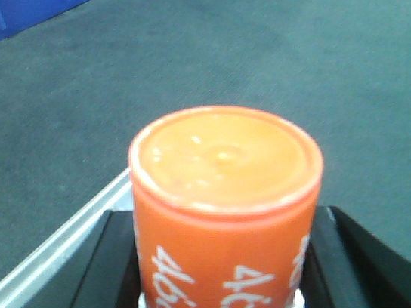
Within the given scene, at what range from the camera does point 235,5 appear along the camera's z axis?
0.54m

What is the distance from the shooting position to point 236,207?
2.73 inches

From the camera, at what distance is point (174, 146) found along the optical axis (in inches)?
3.41

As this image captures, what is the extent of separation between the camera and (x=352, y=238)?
91mm

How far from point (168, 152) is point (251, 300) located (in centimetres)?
3.6

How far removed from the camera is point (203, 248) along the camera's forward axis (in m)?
0.07

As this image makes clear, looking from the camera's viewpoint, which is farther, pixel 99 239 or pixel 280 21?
pixel 280 21

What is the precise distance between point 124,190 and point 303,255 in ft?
0.67

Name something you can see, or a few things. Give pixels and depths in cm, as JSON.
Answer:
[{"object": "capacitor", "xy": [227, 212], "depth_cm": 6.8}]

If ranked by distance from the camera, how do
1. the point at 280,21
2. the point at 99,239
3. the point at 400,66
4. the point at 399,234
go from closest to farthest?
the point at 99,239 < the point at 399,234 < the point at 400,66 < the point at 280,21

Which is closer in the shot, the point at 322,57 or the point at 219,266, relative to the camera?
the point at 219,266

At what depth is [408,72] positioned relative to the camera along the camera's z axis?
0.42 meters

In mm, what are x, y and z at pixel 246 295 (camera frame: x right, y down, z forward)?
(8, 29, 79)

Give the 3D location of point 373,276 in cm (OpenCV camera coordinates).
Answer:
(3.5, 2.5, 7.8)

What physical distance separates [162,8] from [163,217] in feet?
1.65

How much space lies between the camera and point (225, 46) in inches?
17.47

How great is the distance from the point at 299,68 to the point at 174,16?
0.633 feet

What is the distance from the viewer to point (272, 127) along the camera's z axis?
3.65 inches
